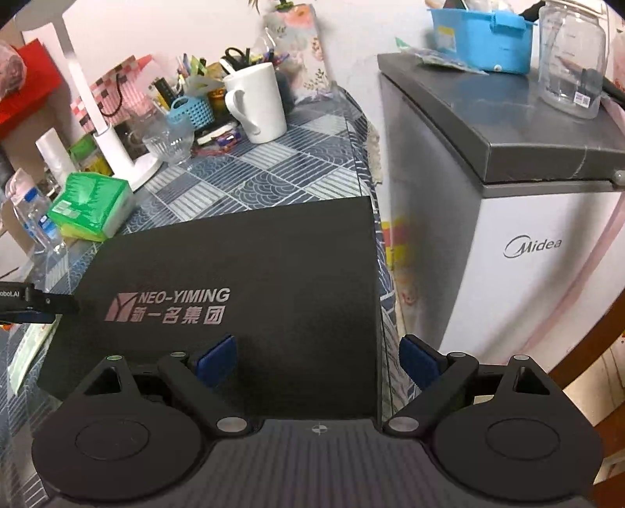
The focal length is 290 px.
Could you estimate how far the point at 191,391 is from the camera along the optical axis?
0.068 m

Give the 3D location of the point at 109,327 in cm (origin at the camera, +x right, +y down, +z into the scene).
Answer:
(-17.8, 5.0, 19.7)

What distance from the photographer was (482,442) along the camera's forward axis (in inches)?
1.79

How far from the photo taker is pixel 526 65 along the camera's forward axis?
0.323 metres

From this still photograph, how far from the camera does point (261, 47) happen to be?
1.418 feet

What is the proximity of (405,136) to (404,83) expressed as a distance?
12.5 cm

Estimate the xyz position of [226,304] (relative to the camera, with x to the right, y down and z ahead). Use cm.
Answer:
(-6.2, 2.4, 18.8)

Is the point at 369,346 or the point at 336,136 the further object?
the point at 336,136

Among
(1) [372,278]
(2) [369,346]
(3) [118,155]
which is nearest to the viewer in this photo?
(2) [369,346]

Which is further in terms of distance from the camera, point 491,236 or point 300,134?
point 300,134

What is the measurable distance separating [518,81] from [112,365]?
57.7cm

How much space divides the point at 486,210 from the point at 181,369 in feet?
0.971

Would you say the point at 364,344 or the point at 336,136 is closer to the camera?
the point at 364,344

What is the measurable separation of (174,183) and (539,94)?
0.599 m

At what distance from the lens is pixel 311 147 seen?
394 millimetres

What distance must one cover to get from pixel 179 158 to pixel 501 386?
572mm

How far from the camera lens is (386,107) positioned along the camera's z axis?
63.4 centimetres

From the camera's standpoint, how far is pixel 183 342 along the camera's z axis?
175 millimetres

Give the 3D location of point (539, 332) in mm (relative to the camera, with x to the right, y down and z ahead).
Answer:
(468, 136, 482)

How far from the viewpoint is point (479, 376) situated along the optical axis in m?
0.077

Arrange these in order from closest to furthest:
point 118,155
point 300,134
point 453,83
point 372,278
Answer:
point 372,278 < point 453,83 < point 300,134 < point 118,155

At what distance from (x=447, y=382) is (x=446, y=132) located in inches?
12.66

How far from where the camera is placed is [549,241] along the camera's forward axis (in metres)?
0.291
